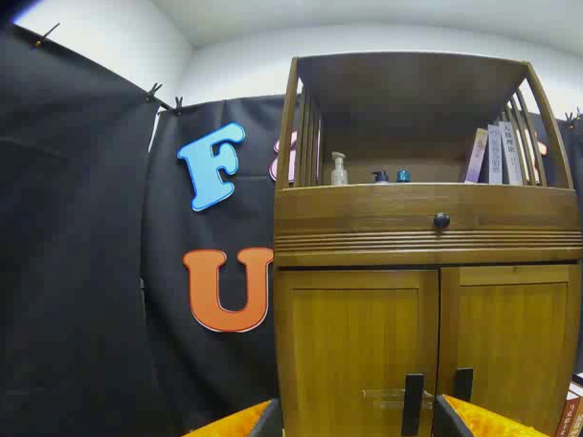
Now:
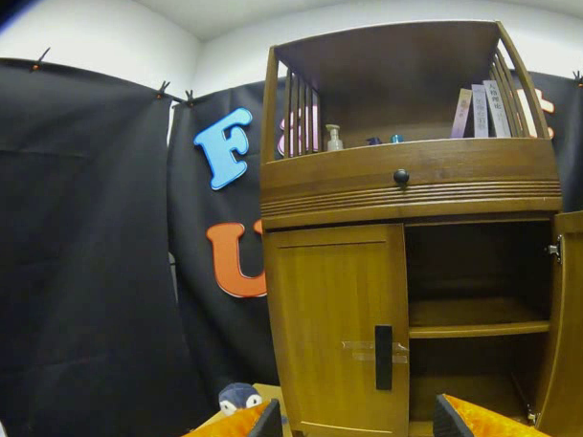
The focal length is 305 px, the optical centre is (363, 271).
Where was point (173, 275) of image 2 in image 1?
[142, 302]
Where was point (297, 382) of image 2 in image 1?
[305, 429]
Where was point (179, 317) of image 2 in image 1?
[149, 349]
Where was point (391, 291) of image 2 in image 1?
[419, 340]
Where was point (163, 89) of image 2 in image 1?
[153, 92]
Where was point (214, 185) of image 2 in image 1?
[196, 205]
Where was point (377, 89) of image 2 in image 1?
[385, 119]
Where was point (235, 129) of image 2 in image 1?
[225, 146]
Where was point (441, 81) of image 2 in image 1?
[454, 118]
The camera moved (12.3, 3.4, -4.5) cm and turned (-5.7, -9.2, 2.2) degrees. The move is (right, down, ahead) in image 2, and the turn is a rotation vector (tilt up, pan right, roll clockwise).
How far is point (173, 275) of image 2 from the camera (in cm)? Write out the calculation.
In image 1: (142, 302)
Lens distortion: too large to triangulate
Depth by eye ≈ 99.1 cm
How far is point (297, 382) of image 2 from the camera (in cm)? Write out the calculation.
In image 1: (305, 429)
Lens distortion: too large to triangulate
Depth by eye ≈ 57.9 cm
